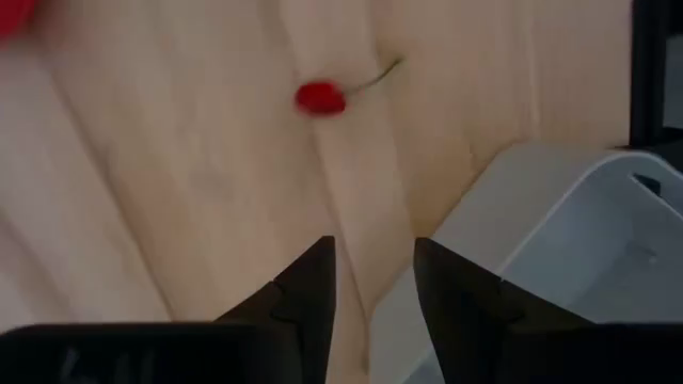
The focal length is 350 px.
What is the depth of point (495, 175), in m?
0.218
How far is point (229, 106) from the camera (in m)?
0.210
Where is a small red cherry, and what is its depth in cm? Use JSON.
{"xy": [321, 97], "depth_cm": 20.2}
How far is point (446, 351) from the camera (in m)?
0.082
